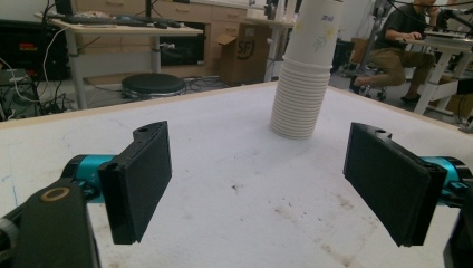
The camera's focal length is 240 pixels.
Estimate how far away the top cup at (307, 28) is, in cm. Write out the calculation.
Physical span ≈ 5.7 cm
Endpoints: (293, 25), (335, 35)
Span in pixels = √((335 − 293)² + (35 − 25)²) = 43 px
Depth = focal length × physical span / span in pixels = 240 × 5.7 / 43 = 31.8 cm
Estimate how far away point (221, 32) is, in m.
2.84
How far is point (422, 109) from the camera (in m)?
2.32
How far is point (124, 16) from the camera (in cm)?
163.5
